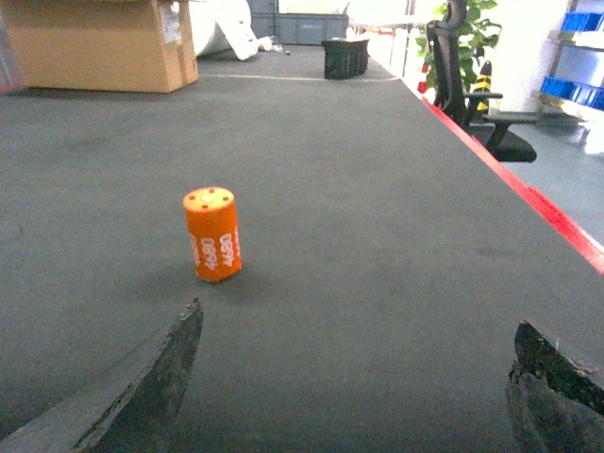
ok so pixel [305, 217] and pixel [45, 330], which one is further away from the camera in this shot Pixel [305, 217] is the more distant one.
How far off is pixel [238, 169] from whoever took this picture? About 62.2 cm from the camera.
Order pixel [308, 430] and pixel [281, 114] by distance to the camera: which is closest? Pixel [308, 430] is nearer the lens.
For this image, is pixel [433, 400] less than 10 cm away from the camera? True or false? False.
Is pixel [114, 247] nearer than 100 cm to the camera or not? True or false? True.
